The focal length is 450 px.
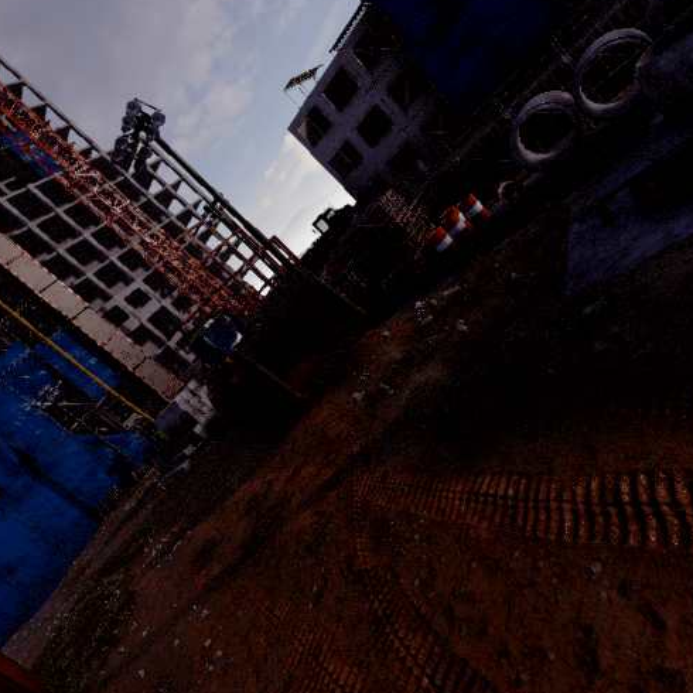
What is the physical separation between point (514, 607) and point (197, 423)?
2384 centimetres

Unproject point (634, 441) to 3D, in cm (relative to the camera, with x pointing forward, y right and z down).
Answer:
(443, 273, 93)

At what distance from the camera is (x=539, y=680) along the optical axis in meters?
3.44

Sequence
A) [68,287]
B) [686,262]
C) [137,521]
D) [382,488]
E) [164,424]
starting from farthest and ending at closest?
[68,287] → [164,424] → [137,521] → [382,488] → [686,262]

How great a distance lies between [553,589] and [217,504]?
12259 millimetres

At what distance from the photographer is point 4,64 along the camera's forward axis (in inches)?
2456

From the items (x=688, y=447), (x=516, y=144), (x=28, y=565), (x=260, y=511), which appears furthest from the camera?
(x=28, y=565)

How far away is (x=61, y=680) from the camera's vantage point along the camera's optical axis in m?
13.1

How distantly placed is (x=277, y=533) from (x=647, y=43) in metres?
13.1

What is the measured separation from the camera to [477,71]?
3314 centimetres

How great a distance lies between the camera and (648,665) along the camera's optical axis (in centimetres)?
304

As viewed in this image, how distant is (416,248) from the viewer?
1479cm

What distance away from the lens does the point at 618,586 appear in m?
3.55

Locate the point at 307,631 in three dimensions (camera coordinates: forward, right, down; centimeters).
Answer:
(598, -54, 389)

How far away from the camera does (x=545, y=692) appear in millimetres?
3354

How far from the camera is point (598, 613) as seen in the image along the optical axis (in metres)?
3.49

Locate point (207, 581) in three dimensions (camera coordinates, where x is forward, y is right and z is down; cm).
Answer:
(994, -319, 538)

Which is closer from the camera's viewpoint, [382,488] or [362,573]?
[362,573]

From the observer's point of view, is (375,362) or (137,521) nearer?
(375,362)

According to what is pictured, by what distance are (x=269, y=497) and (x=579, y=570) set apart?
27.2 ft

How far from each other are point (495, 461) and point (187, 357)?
2140 inches

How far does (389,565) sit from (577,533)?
8.22 ft

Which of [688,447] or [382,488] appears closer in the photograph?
[688,447]
